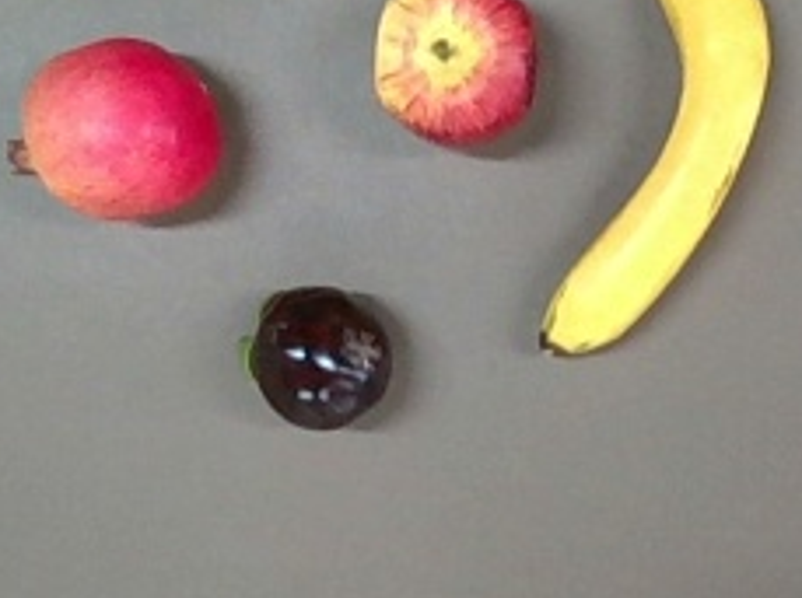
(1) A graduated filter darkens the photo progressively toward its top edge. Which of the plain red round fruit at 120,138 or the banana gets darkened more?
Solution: The banana
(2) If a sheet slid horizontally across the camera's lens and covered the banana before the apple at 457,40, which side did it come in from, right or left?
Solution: Right
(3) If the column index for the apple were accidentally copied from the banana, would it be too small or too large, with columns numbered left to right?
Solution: Too large
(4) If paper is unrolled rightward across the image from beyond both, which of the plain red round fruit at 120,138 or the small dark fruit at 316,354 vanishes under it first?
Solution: The plain red round fruit
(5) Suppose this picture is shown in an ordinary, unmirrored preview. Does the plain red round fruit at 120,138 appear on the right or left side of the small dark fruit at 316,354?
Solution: Left
